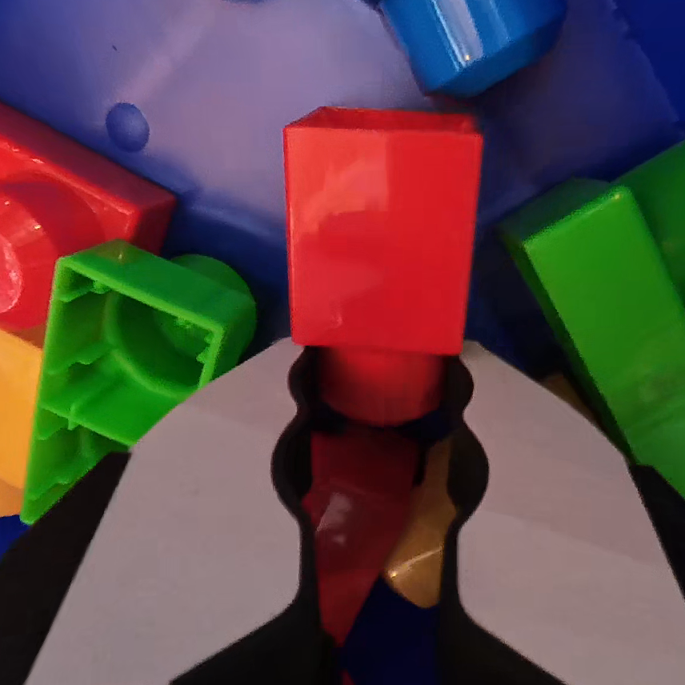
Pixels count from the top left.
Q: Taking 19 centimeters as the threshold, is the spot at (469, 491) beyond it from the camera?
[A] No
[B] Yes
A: A
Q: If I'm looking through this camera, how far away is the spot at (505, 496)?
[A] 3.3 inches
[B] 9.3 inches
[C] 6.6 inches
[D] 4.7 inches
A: A
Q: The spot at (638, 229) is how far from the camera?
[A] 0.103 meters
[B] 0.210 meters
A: A
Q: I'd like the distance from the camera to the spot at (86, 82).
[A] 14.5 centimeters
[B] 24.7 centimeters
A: A
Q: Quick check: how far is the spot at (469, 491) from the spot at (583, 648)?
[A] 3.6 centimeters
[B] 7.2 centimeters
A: A
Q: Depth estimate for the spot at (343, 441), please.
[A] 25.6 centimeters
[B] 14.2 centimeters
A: B
